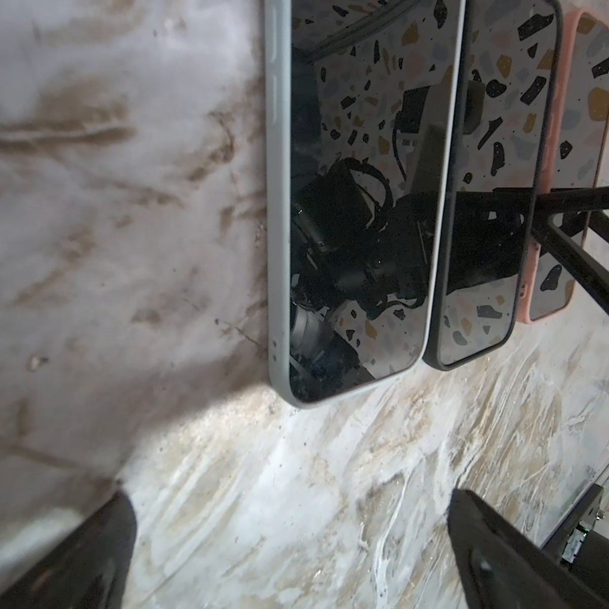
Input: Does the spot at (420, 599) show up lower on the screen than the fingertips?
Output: Yes.
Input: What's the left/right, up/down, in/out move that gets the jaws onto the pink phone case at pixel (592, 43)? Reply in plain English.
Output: Expressed in the hand's own frame, the displacement to the pink phone case at pixel (592, 43) is 16.2 cm right, 12.9 cm up and 15.9 cm forward.
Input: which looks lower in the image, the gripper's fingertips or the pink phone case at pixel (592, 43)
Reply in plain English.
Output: The gripper's fingertips are lower in the image.
